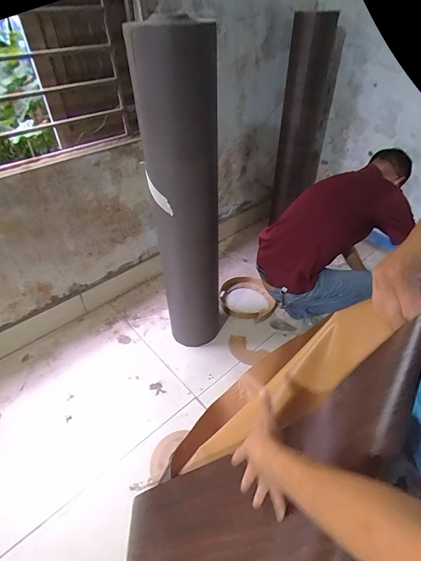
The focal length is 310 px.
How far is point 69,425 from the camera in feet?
4.292

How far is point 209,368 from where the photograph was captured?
4.945 feet

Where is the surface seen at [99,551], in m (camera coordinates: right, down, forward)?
(-0.346, 0.845, 0.979)

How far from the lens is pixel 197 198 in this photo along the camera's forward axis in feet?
3.926

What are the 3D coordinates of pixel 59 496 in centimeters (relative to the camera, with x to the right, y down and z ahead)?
(-53.4, 76.7, 111.6)

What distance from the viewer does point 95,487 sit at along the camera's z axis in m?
1.138

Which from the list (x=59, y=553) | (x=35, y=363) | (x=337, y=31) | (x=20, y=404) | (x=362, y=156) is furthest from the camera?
(x=362, y=156)

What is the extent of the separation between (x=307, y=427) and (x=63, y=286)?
4.805 ft

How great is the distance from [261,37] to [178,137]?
1316 millimetres

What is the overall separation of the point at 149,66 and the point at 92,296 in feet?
4.281

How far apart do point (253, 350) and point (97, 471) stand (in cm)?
84.1

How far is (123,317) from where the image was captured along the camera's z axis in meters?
1.779

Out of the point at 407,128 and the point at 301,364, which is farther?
the point at 407,128

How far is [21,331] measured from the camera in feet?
5.111

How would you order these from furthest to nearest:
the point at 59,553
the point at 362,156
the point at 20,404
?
1. the point at 362,156
2. the point at 20,404
3. the point at 59,553

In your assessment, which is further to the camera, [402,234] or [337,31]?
[337,31]

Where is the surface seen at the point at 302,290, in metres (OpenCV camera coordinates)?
(0.399, 0.043, 1.365)

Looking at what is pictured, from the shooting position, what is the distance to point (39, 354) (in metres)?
1.582

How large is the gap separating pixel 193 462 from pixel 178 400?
0.577m

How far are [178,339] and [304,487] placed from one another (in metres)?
1.259

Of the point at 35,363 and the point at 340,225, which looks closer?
the point at 340,225

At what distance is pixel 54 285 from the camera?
159.5 cm

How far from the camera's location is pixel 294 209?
1413 millimetres
